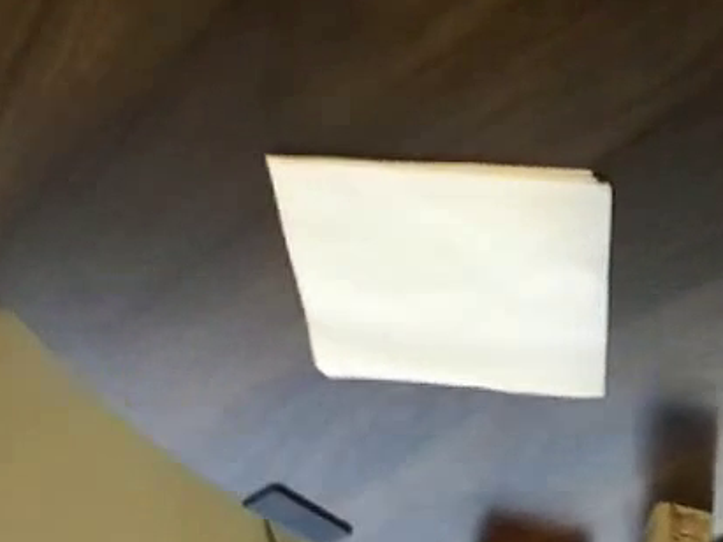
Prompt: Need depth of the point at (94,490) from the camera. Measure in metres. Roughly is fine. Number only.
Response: 1.18

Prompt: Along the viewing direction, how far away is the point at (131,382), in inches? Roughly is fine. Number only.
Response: 24

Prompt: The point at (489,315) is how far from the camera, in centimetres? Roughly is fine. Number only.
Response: 53

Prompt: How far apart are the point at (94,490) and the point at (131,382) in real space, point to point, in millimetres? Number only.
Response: 609

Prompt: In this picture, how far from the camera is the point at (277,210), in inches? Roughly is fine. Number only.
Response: 20

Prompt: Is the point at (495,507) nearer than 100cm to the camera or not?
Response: yes

